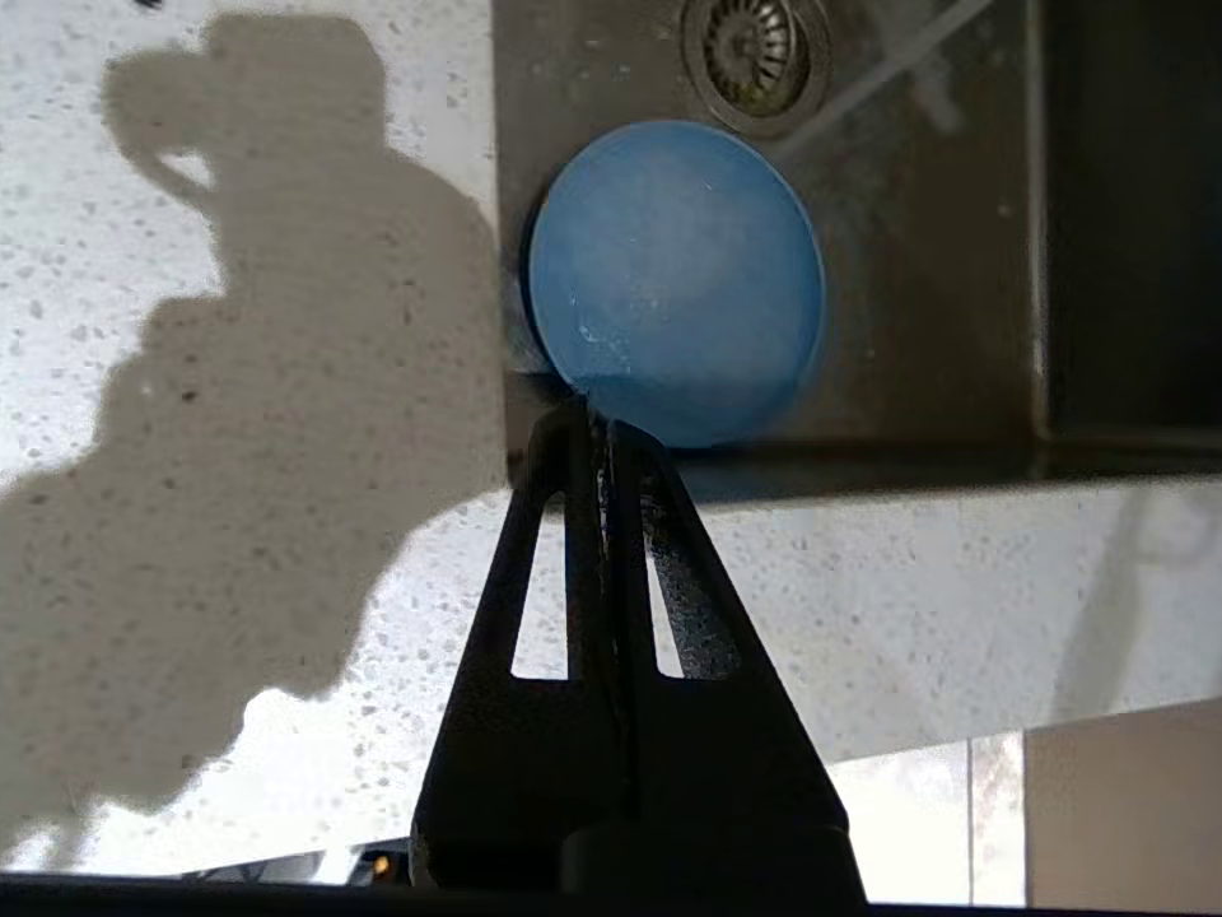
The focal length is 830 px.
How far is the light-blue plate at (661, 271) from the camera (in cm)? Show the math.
Real span ~ 20.2 cm
Edges: (537, 209), (819, 350)
Apparent span = sqrt((819 - 537)**2 + (350 - 209)**2) = 315 px
Depth = focal length * real span / apparent span = 830 * 20.2 / 315 = 53.2 cm
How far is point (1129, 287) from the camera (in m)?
0.551
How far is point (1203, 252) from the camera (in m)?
0.510
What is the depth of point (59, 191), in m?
0.228
